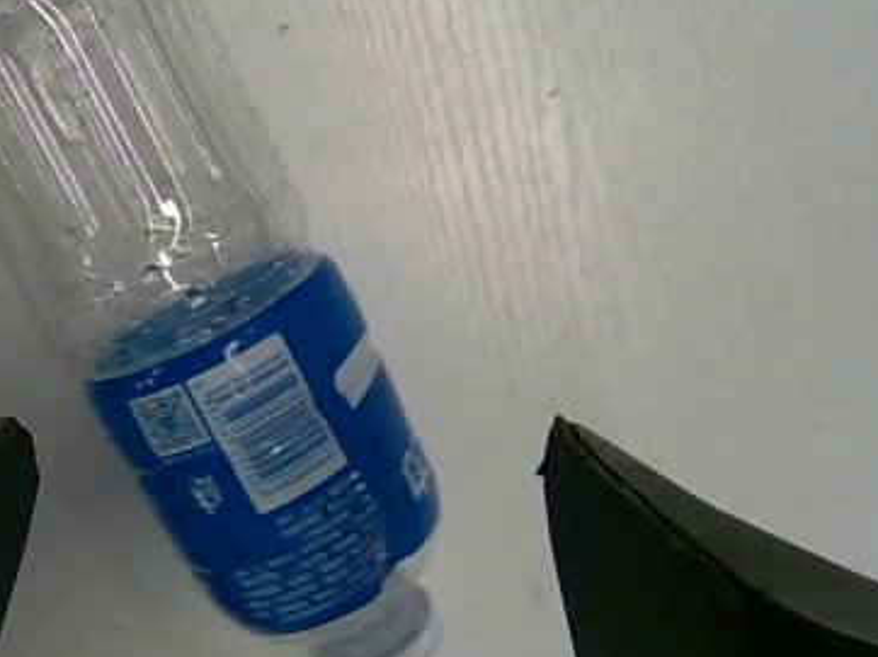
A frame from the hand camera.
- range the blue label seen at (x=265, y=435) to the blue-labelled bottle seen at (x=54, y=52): 5 inches.
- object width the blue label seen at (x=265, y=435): 2 inches.
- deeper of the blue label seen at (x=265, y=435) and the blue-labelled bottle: The blue-labelled bottle.
